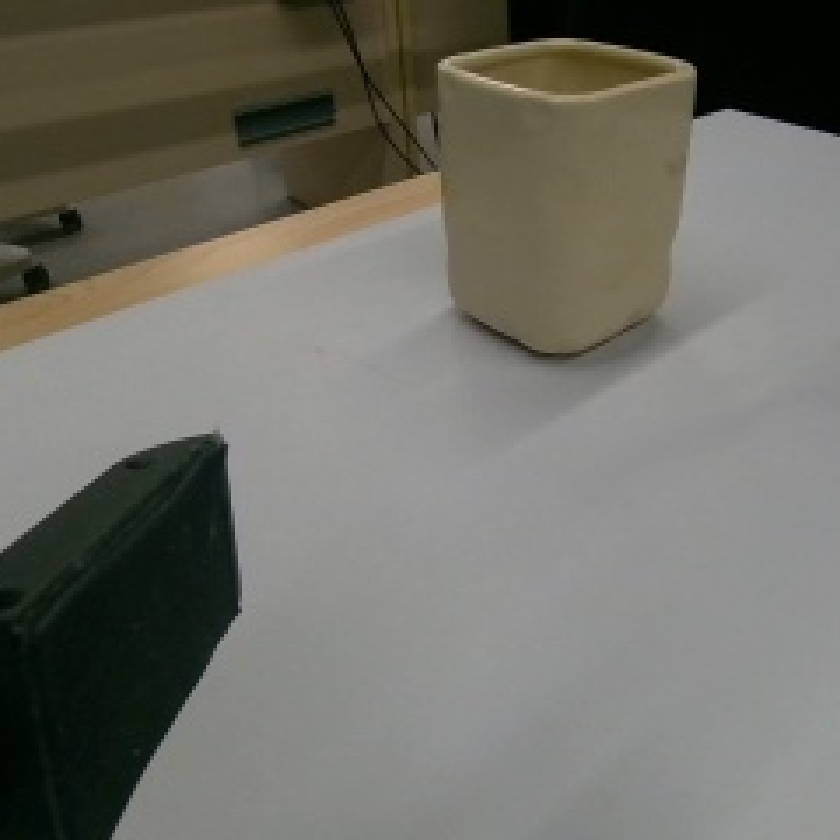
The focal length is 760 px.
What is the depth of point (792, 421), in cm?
28.7
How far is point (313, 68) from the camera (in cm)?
142.2
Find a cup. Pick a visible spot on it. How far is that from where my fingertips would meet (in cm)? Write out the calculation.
Where the fingertips would meet: pixel (562, 470), depth ≈ 11.4 cm
Cup: pixel (565, 113), depth ≈ 25.5 cm
Ahead = object depth − fingertip depth = 25.5 − 11.4 = 14.1 cm
Right of the fingertips ≈ 1.3 cm
Down from the fingertips ≈ -11.1 cm
Distance = √(ahead² + right² + down²) = √(14.1² + 1.3² + (-11.1)²) = 18.0 cm
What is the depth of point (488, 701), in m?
0.195
